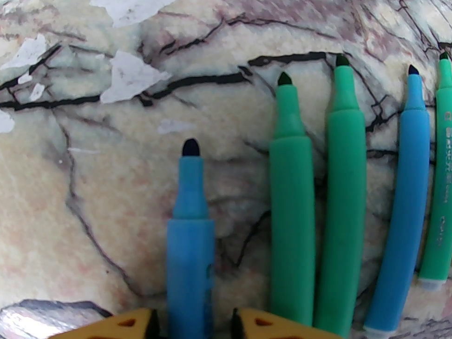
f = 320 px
1. If tape were laid horizontally from the left edge of the picture, which would it reach using less tape, the blue pen at pixel [395, 279] or the green pen at pixel [291, 162]?
the green pen
2. Sweeping your eyes left to right across the picture, which one do you see second, the green pen at pixel [291, 162] or the blue pen at pixel [395, 279]?
the blue pen
3. Discarding the one that sits higher in the picture, which of the blue pen at pixel [395, 279] or the green pen at pixel [291, 162] is kept?
the blue pen
